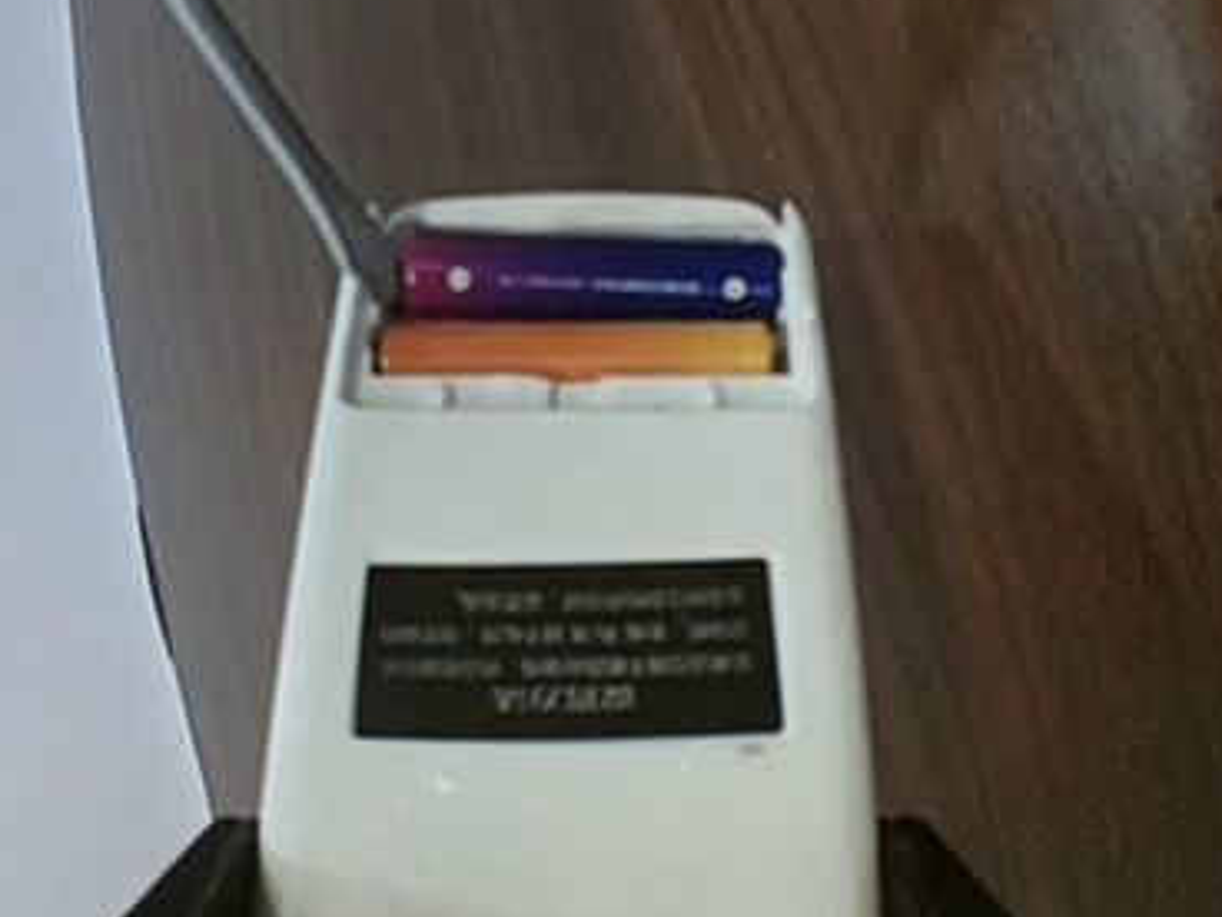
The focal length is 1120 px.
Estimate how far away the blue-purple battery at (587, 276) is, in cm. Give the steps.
True size: about 4.2 cm
Edges: (403, 275), (778, 278)
Size in pixels = sqrt((778 - 403)^2 + (278 - 275)^2) = 375 px
Distance from the camera = focal length * true size / size in pixels = 1120 * 4.2 / 375 = 12.5 cm
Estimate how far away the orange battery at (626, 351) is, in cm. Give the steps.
True size: about 4.2 cm
Edges: (380, 349), (771, 353)
Size in pixels = sqrt((771 - 380)^2 + (353 - 349)^2) = 391 px
Distance from the camera = focal length * true size / size in pixels = 1120 * 4.2 / 391 = 12.0 cm
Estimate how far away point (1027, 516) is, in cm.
13.4
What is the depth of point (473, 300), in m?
0.12
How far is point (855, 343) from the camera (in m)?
0.16
